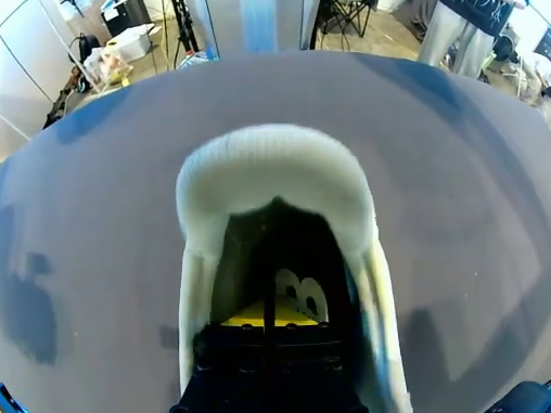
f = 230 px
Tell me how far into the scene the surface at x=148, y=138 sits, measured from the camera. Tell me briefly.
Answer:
The camera sees the surface at x=148, y=138 at a depth of 18.9 cm.
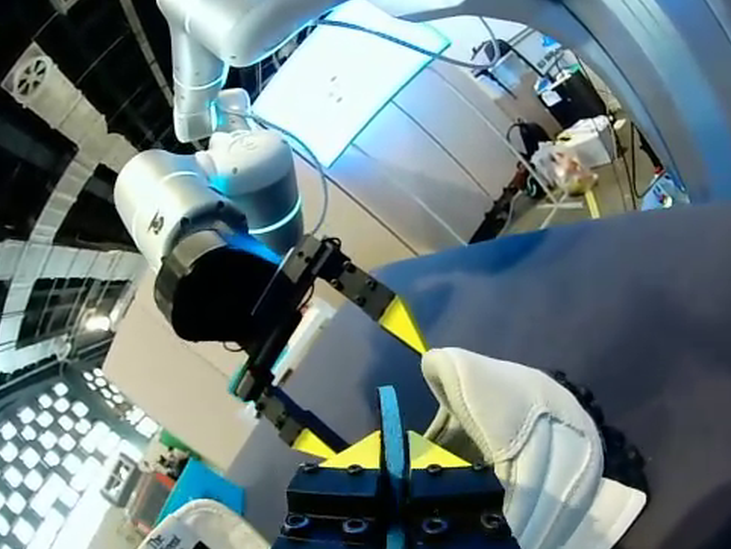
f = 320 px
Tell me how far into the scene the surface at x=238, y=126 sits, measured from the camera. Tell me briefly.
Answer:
The camera sees the surface at x=238, y=126 at a depth of 53.3 cm.
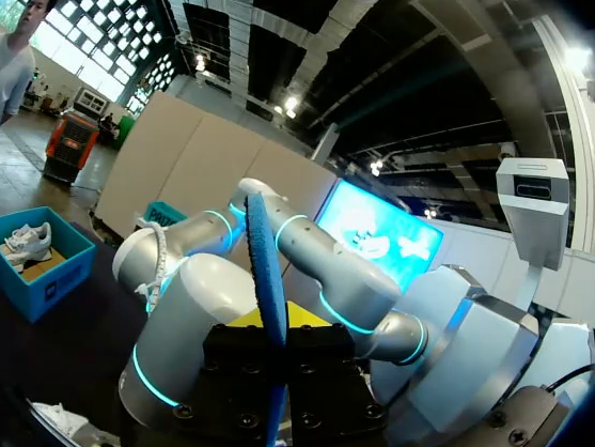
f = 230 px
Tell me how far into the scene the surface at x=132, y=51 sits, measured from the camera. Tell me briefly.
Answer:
The camera sees the surface at x=132, y=51 at a depth of 385.3 cm.
